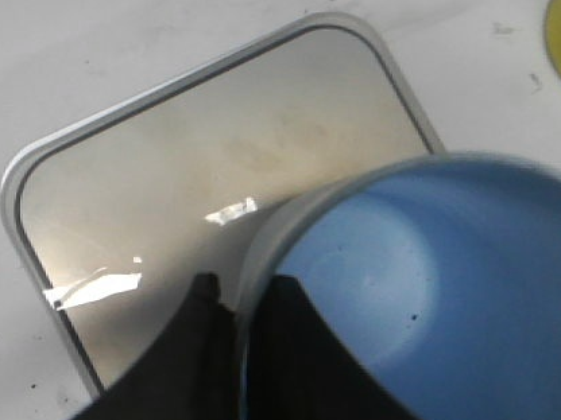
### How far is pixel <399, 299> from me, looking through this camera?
About 19.5 cm from the camera.

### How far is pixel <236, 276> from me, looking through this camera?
About 21.2 cm from the camera.

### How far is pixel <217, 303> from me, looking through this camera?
About 11.5 cm from the camera.

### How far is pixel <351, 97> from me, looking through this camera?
About 22.5 cm from the camera.

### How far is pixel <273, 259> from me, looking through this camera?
About 17.5 cm from the camera.

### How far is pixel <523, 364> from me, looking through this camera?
About 16.9 cm from the camera.

